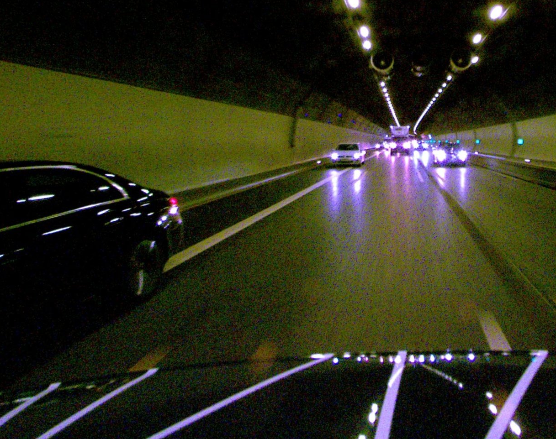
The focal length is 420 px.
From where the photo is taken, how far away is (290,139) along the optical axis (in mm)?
26438

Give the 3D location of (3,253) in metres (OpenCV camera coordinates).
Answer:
(-1.76, 0.18, 3.60)

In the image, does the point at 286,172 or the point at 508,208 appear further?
the point at 286,172

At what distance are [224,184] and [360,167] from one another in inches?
388

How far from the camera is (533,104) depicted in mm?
24534

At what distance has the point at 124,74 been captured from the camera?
11156mm

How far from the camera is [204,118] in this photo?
15664mm

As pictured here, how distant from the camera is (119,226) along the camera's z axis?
4645mm

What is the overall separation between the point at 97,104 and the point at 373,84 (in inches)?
1251

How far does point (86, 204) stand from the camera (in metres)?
4.56

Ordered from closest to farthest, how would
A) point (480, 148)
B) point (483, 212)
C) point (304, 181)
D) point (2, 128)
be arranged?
point (483, 212) → point (2, 128) → point (304, 181) → point (480, 148)

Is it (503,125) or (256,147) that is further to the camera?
(503,125)

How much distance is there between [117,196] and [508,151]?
119 feet

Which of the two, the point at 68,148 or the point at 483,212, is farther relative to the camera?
the point at 68,148

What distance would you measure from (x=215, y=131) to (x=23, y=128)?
7.87 meters

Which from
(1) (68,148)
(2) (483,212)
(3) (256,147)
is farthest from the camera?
(3) (256,147)

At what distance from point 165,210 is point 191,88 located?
9.70m

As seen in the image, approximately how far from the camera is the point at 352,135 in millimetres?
54986

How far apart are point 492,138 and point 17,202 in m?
45.1

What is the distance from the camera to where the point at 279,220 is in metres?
9.45

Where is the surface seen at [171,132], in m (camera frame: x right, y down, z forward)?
(-3.04, -2.71, 13.88)

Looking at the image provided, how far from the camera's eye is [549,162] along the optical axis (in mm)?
20907

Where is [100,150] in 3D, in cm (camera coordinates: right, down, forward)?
(-391, -170, 1122)
